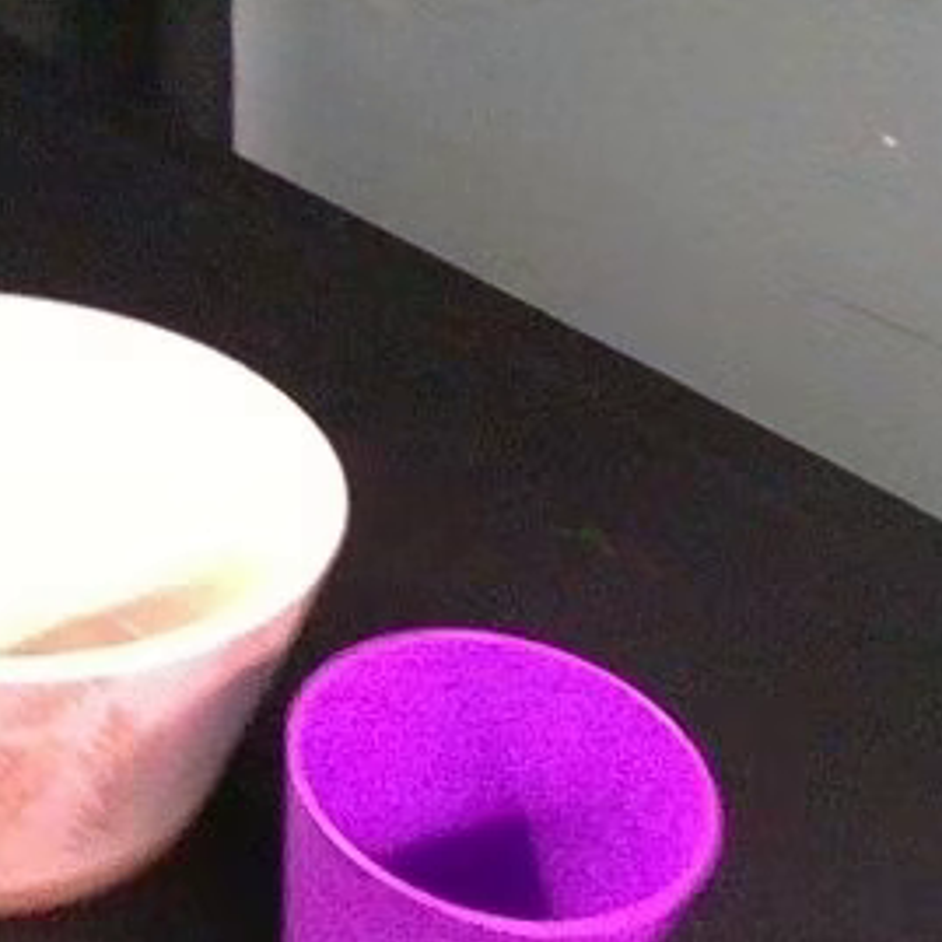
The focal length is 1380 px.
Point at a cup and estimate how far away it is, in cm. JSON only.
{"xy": [495, 814], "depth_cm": 24.2}
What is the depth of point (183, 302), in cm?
49.2
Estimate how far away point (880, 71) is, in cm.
71.3
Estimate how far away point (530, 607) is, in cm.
39.3
